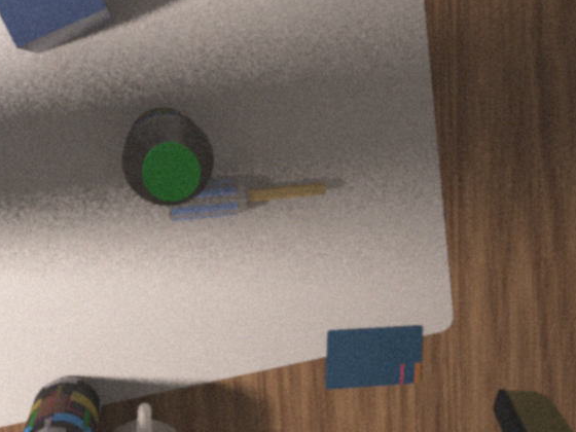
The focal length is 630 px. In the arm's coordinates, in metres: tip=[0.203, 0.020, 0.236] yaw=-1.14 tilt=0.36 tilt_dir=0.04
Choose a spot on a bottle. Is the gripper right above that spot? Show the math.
Bottle: pixel (168, 158)
Where the gripper would land: (169, 169)
Error right in the image ~ -0.001 m
Error up in the image ~ 0.005 m
Image right, in the arm's axes = (cos(yaw), sin(yaw)) = (cos(-1.14), sin(-1.14)) = (0.418, -0.909)
Image up, in the arm's axes = (-sin(yaw), cos(yaw)) = (0.909, 0.418)
Move = error right * image right + error up * image up = -0.001 * (0.418, -0.909) + 0.005 * (0.909, 0.418) = (0.004, 0.003) m
New position = tip + move = (0.203, 0.020) + (0.004, 0.003) = (0.207, 0.023) m
Distance to move = sqrt(0.004**2 + 0.003**2) = 0.005 m
Lined up (within 0.02 m)? 0.005 < 0.02, so yes
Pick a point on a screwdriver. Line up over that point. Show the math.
Screwdriver: pixel (235, 199)
Where the gripper would land: (169, 169)
Error right in the image ~ 0.055 m
Error up in the image ~ -0.042 m
Image right, in the arm's axes = (cos(yaw), sin(yaw)) = (cos(-1.14), sin(-1.14)) = (0.418, -0.909)
Image up, in the arm's axes = (-sin(yaw), cos(yaw)) = (0.909, 0.418)
Move = error right * image right + error up * image up = 0.055 * (0.418, -0.909) + (-0.042) * (0.909, 0.418) = (-0.015, -0.068) m
New position = tip + move = (0.203, 0.020) + (-0.015, -0.068) = (0.188, -0.048) m
Distance to move = sqrt((-0.015)**2 + (-0.068)**2) = 0.070 m
Lined up before the move (within 0.02 m)? 0.070 >= 0.02, so no
